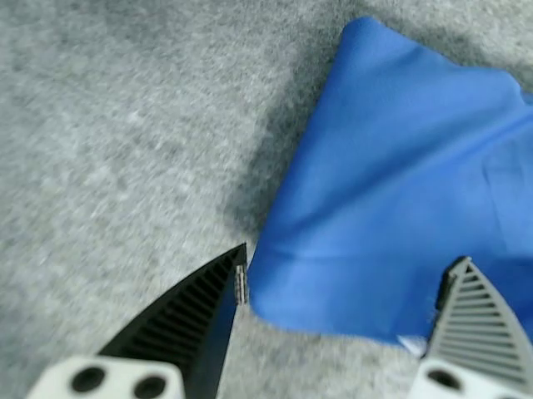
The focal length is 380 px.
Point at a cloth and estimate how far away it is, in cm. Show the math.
Position in the image: (400, 184)
Endpoints: (390, 30), (390, 342)
Size in the image = 342 - 30 = 312 px
Actual size ≈ 13.1 cm
Distance from the camera = focal length × actual size / size in the image = 380 × 13.1 / 312 = 16.0 cm
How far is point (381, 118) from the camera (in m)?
0.152
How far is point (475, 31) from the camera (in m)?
0.175
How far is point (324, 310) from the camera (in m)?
0.152
